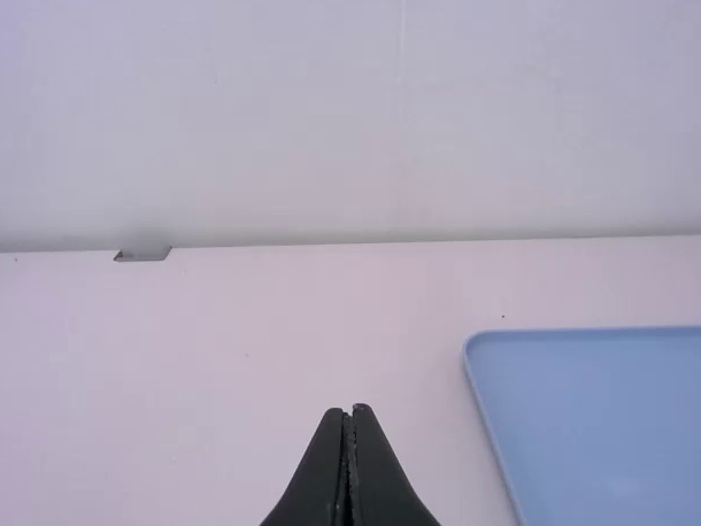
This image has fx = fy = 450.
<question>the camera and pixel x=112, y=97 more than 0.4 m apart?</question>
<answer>Yes.</answer>
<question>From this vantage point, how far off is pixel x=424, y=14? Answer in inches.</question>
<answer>18.5 in.</answer>
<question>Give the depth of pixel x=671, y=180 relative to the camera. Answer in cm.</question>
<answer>56.7 cm.</answer>
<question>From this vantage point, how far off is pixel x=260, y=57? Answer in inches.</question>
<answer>19.2 in.</answer>
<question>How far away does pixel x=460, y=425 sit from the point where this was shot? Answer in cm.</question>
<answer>33.0 cm.</answer>
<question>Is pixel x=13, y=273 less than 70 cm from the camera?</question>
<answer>Yes.</answer>
